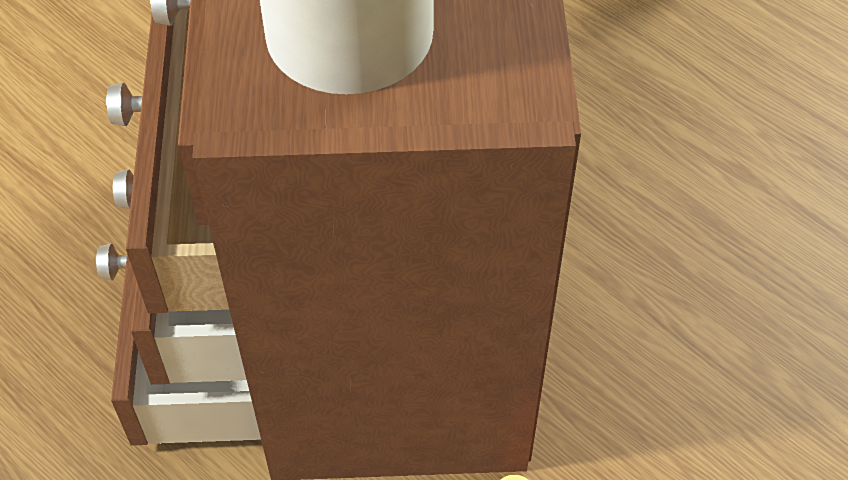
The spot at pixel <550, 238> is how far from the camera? Close to 685 mm.
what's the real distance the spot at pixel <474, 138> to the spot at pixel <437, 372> The distance is about 222 mm.
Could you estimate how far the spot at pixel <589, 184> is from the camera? It's roughly 1074 mm from the lens.
